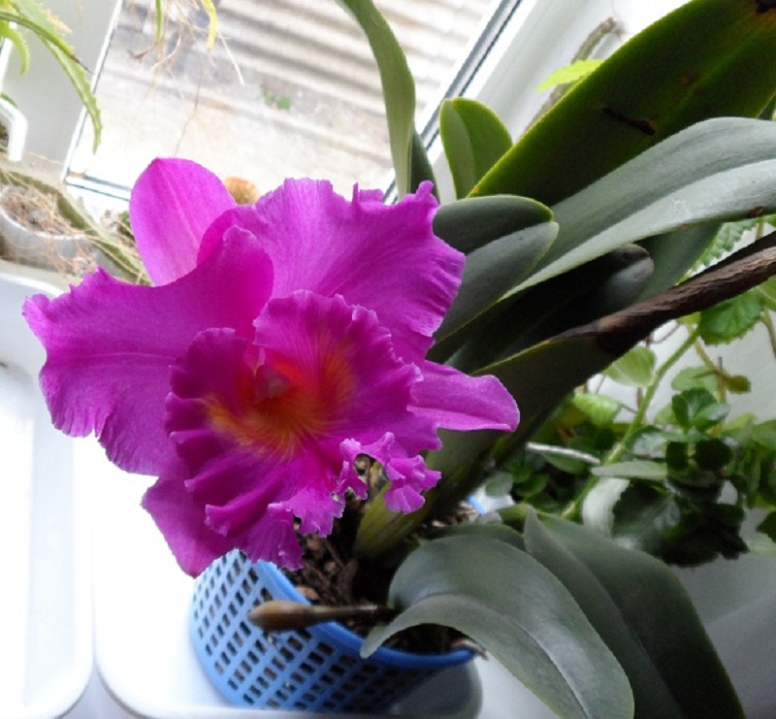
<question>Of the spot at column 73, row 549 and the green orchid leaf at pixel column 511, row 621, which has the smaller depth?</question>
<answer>The green orchid leaf at pixel column 511, row 621</answer>
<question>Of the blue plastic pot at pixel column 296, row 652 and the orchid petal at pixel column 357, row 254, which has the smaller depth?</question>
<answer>The orchid petal</answer>
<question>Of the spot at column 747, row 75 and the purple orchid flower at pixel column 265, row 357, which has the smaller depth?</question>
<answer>The purple orchid flower at pixel column 265, row 357</answer>
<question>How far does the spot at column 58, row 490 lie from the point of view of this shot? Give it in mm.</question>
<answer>Approximately 521 mm</answer>
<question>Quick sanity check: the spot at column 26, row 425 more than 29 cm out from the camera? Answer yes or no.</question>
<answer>Yes</answer>
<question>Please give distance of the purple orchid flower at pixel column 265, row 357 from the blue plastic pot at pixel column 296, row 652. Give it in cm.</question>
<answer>Approximately 13.8 cm</answer>
